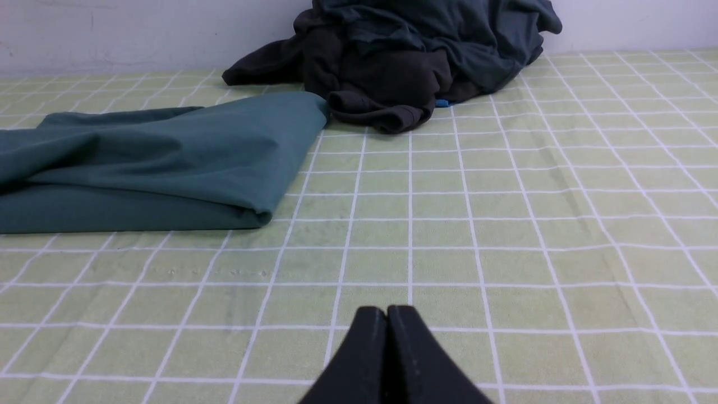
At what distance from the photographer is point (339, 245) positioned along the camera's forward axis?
1.280 ft

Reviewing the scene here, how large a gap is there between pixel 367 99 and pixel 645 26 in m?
0.41

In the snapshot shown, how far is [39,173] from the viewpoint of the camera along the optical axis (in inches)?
16.27

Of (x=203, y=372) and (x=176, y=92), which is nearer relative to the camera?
(x=203, y=372)

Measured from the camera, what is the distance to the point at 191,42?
0.74m

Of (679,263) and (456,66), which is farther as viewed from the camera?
(456,66)

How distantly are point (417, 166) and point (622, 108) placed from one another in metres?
0.26

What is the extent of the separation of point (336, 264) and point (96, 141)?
0.23 metres

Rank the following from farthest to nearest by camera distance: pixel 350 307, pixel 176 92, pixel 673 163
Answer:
pixel 176 92
pixel 673 163
pixel 350 307

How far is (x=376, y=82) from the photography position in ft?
1.97

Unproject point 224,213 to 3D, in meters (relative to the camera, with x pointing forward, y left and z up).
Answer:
(0.404, 0.115, -0.002)

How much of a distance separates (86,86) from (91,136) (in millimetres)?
373

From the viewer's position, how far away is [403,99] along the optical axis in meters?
0.57

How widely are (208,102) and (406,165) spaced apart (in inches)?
11.88

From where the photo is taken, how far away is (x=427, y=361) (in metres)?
0.09

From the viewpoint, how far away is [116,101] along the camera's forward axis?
669 millimetres

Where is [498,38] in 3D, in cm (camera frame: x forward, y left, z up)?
(62.8, -15.8, 21.2)

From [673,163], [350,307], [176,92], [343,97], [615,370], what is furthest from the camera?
[176,92]

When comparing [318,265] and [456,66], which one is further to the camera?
[456,66]

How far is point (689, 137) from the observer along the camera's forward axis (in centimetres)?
50.1

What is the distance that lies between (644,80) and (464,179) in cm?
32.3

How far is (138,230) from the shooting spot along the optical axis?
1.374 feet

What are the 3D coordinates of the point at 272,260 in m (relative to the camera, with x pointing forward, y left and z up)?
(0.378, 0.072, -0.037)
